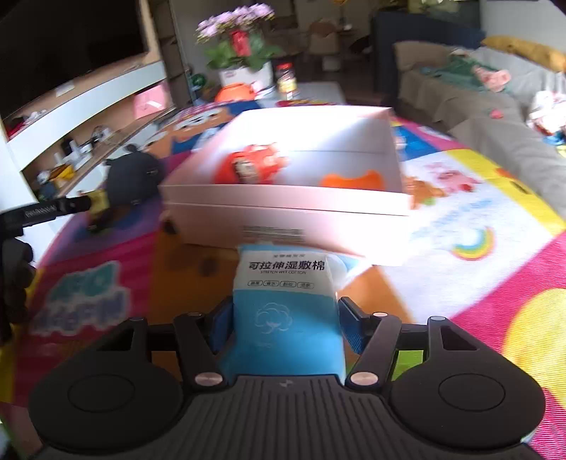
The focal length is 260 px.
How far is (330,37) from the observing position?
280.6cm

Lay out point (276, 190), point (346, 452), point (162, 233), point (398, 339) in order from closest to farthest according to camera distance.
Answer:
point (346, 452), point (398, 339), point (276, 190), point (162, 233)

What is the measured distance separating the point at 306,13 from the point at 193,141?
541.2cm

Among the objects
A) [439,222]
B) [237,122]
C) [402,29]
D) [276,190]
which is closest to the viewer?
[276,190]

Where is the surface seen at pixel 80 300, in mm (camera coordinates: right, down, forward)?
(-217, 66, 206)

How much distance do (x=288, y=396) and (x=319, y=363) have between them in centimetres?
5.0

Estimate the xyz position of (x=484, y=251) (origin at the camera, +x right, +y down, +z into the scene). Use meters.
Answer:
(0.173, 0.012, 0.183)

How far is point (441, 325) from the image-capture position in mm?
78

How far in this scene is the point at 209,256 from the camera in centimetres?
23.2

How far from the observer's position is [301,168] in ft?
1.030

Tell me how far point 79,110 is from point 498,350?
2.147 metres

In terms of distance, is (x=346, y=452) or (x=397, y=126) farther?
(x=397, y=126)

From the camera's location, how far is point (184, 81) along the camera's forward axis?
235.6 cm

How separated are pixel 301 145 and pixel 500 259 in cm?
27.5

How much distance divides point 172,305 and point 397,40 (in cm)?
221.5

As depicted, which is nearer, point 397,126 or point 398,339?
point 398,339

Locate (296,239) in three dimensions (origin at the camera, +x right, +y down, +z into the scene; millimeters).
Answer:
(7, 1, 204)

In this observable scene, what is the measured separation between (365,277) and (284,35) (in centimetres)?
521.1

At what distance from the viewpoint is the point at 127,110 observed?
74.74 inches

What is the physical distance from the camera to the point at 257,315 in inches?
4.32

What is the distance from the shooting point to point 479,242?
7.55 inches

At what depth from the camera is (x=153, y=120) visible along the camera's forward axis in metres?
1.928

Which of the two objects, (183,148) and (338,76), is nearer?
(183,148)
